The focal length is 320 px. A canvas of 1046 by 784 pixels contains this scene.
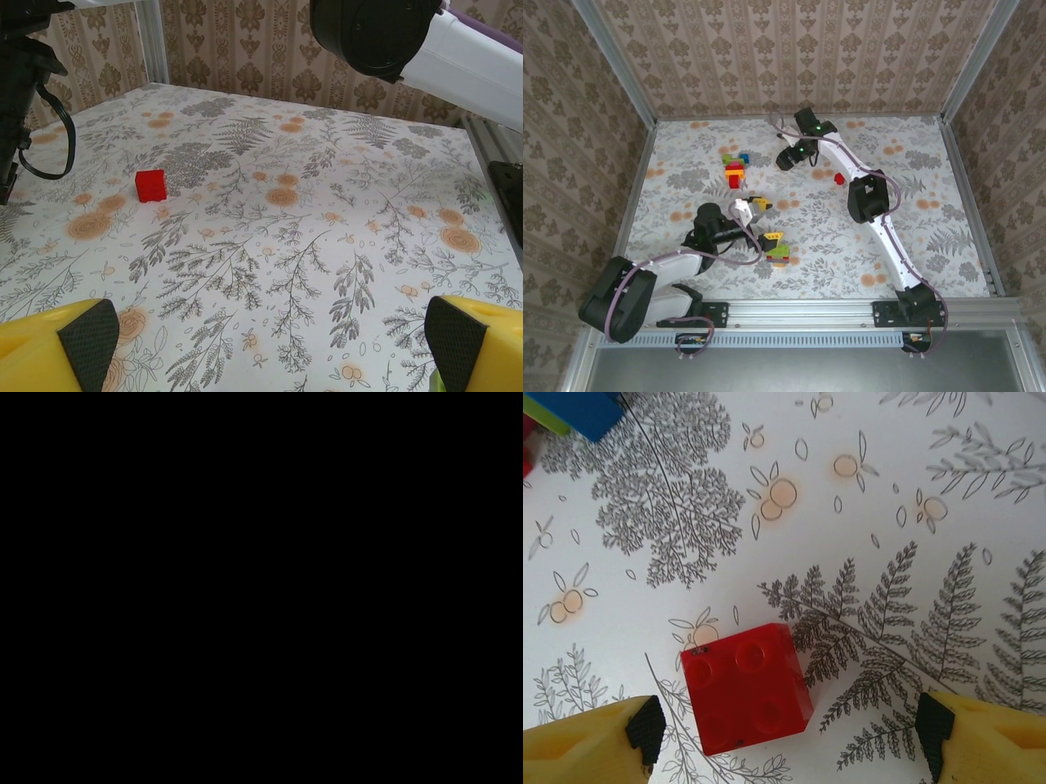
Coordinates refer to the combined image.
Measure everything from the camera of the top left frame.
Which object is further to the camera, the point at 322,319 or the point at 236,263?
the point at 236,263

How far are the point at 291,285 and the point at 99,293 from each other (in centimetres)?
16.6

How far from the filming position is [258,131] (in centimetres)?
55.9

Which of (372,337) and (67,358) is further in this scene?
(372,337)

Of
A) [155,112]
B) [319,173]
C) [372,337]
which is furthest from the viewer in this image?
[155,112]

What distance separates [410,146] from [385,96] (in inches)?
7.95

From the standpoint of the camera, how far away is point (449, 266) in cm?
30.8

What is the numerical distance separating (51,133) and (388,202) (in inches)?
21.15

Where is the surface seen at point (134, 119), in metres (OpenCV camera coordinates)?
(-0.241, -0.142, 0.587)

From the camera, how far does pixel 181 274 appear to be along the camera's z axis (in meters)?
0.29

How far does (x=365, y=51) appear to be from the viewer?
22.6 centimetres

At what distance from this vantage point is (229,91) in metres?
0.80

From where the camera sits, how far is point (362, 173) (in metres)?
0.45

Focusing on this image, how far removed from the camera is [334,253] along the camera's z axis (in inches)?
12.57

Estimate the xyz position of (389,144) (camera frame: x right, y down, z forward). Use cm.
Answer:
(21.0, -8.8, 53.3)

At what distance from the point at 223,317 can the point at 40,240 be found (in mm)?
212

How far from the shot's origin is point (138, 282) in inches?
11.09

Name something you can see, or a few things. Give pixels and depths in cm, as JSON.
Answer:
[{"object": "loose red brick", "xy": [151, 185], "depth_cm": 36.9}]
